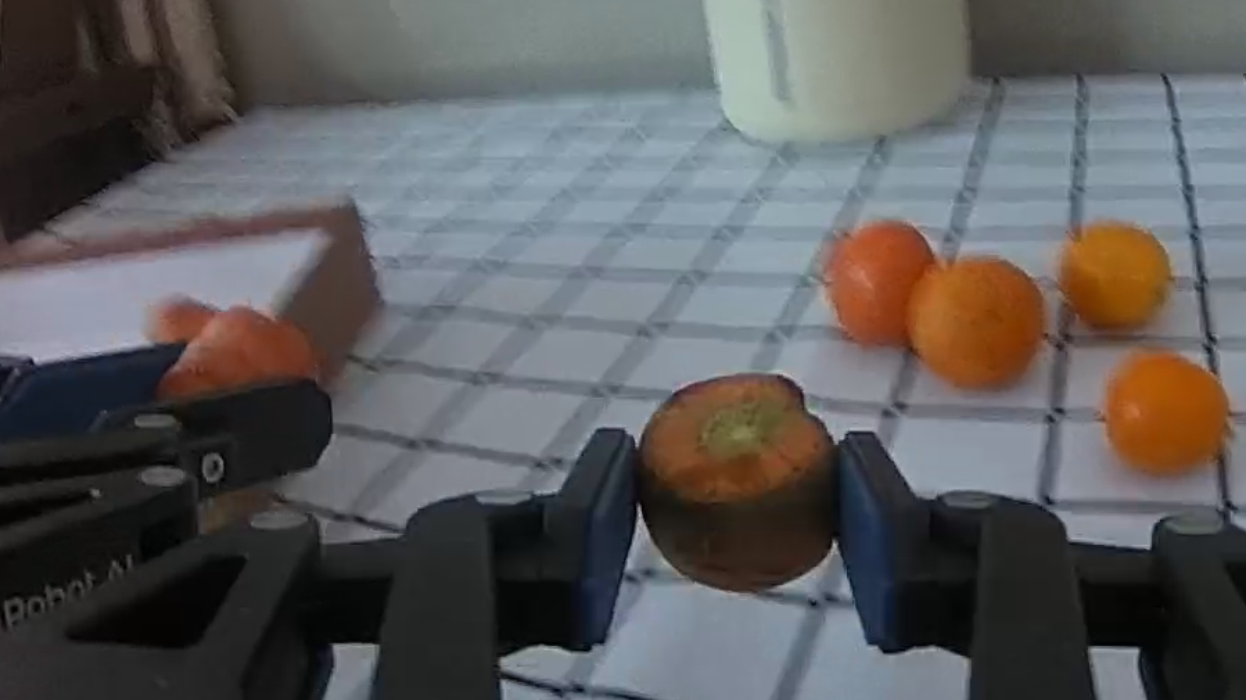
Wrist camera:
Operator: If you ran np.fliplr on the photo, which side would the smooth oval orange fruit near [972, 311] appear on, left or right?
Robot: left
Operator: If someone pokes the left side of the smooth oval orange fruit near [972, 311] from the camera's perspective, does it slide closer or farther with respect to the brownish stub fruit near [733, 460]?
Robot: farther
